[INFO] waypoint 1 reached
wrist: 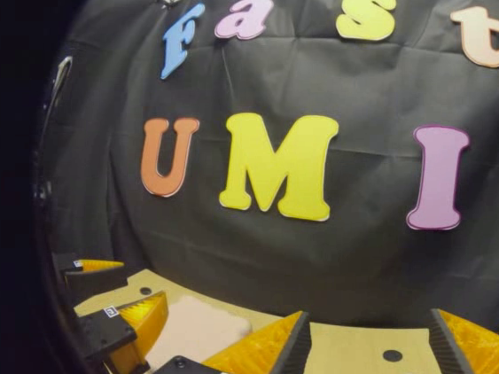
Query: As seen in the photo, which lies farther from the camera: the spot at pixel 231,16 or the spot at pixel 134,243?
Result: the spot at pixel 134,243
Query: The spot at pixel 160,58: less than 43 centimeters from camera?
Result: nope
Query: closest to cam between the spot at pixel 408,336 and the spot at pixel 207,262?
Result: the spot at pixel 408,336
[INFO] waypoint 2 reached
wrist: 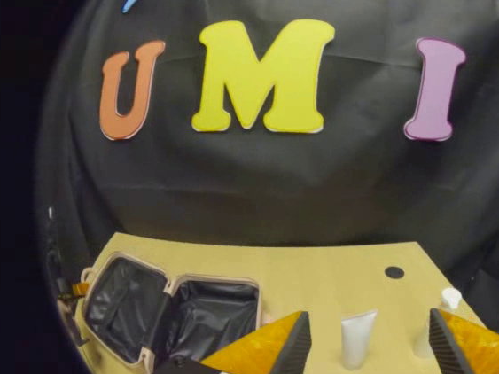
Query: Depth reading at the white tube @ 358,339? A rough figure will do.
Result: ~35 centimeters
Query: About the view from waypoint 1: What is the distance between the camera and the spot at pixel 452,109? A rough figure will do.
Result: ~62 centimeters
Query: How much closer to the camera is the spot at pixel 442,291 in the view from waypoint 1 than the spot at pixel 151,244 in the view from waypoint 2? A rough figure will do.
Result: 22 centimeters
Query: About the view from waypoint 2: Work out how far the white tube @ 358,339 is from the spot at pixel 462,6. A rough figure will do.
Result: ~95 centimeters
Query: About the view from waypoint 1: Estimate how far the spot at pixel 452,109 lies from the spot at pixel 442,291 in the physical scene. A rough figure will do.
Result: ~60 centimeters
